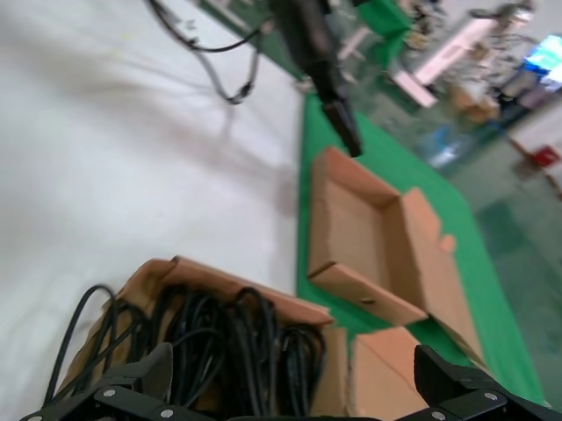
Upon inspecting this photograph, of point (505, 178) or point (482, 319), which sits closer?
point (482, 319)

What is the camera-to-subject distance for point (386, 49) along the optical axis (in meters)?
3.257

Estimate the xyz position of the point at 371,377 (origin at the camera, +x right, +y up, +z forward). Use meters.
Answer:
(0.097, -0.183, 0.376)

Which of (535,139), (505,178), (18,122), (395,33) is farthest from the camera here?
(535,139)

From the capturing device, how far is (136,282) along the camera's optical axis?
29.6cm

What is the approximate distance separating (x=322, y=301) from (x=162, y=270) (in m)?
0.211

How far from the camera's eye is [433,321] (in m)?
0.541

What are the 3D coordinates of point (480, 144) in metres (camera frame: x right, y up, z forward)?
(3.064, 1.049, 5.281)

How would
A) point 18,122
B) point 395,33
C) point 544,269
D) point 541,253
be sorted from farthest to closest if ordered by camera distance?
point 541,253 → point 544,269 → point 395,33 → point 18,122

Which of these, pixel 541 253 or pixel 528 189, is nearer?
pixel 541 253

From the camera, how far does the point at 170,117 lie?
0.474 m

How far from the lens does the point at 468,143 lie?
16.392 ft

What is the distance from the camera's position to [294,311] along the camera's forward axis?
1.187ft

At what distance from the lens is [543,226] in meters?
4.397

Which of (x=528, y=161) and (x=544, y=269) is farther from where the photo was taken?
(x=528, y=161)

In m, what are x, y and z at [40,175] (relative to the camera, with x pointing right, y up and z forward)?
(-0.225, 0.034, 0.317)

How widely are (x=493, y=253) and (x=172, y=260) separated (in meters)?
3.423

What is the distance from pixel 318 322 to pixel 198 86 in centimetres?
41.0

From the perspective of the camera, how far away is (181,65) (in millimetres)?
556

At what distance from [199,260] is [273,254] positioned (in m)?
0.106

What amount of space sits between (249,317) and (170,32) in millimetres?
485

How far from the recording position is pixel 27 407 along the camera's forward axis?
22.9 cm

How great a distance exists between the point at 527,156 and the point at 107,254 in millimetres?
7238
